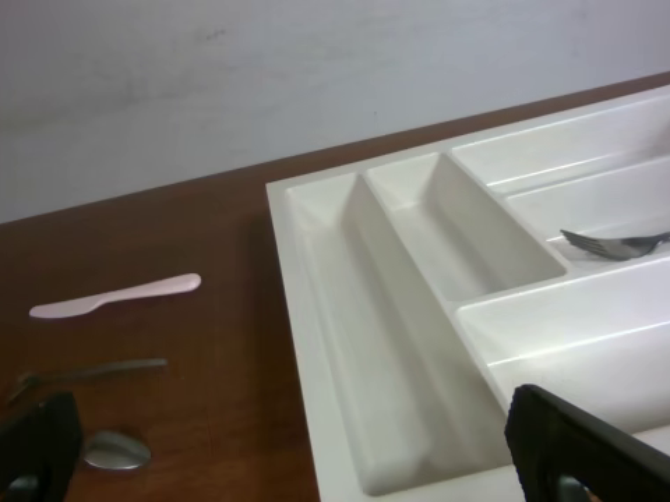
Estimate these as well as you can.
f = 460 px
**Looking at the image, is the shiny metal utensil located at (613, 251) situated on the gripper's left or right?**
Right

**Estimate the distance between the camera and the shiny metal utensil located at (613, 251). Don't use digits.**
Thirty-four centimetres

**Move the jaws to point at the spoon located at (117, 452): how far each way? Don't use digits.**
Eleven centimetres to the left and sixteen centimetres down

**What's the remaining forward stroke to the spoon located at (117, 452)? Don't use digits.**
Thirteen centimetres

